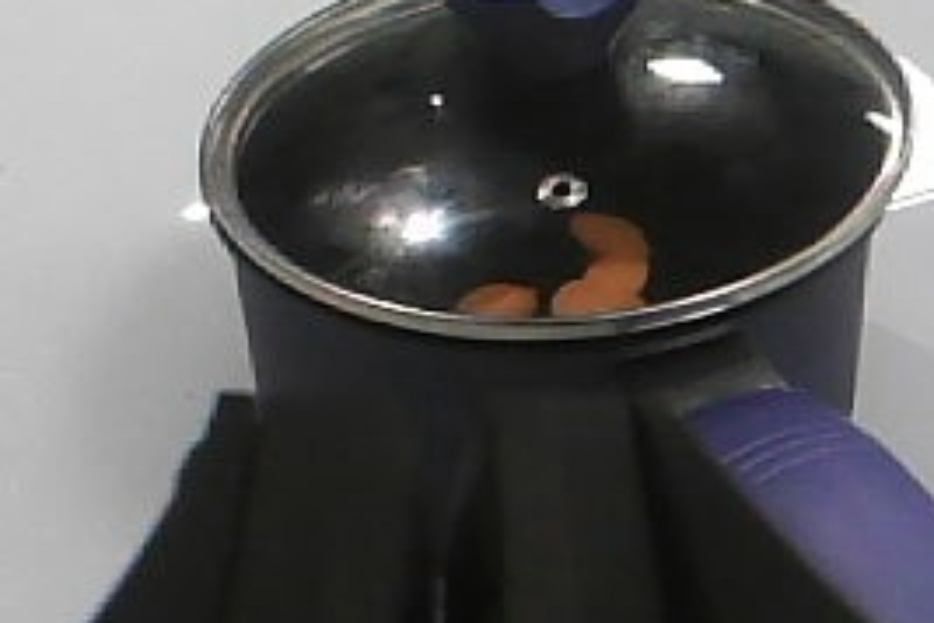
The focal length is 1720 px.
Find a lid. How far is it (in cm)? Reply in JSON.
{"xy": [529, 141], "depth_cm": 39.5}
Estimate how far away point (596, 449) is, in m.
0.111
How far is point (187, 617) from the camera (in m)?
0.092
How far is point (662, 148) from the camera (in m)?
0.393
